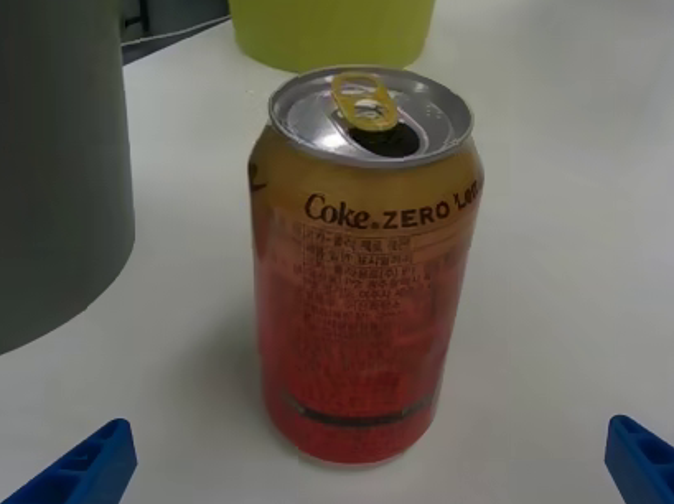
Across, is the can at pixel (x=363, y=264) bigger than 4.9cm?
Yes.

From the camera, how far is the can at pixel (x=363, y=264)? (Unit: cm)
About 16.8cm.

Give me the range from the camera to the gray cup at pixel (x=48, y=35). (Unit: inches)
About 8.4in.

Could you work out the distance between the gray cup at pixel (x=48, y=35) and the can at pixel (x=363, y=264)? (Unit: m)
About 0.136m.

